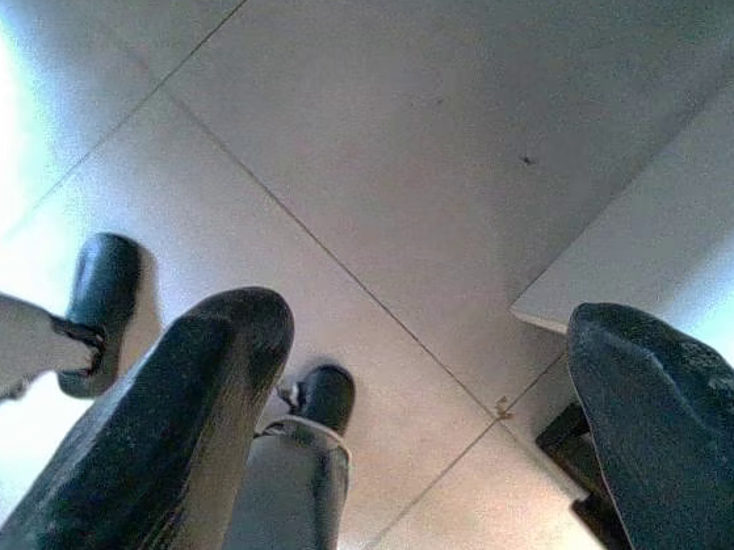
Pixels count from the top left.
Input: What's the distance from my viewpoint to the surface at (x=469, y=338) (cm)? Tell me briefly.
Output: The surface at (x=469, y=338) sits about 64.5 cm away.
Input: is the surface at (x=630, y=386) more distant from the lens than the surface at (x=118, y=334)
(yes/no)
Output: no
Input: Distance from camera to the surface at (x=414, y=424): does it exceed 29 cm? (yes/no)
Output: yes
